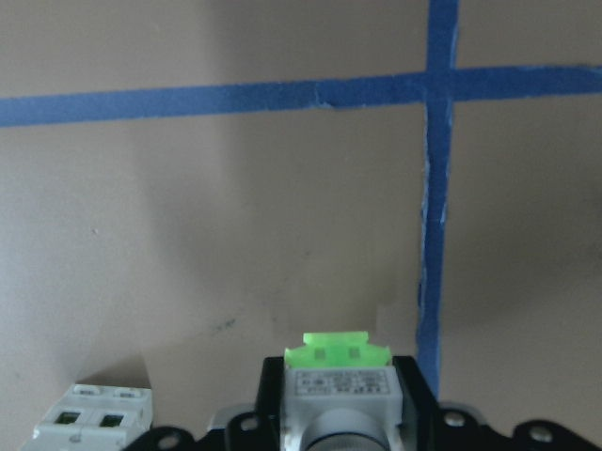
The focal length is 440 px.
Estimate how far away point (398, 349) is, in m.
0.188
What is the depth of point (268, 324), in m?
0.184
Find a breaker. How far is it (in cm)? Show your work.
Pixel: (95, 413)
Edges: (43, 417), (152, 417)
Apparent span = 152 - 43 = 109 px
Actual span ~ 4.3 cm
Distance from the camera = focal length * actual span / apparent span = 440 * 4.3 / 109 = 17.4 cm
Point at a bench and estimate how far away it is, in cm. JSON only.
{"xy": [236, 236], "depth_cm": 17.0}
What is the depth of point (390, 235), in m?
0.170
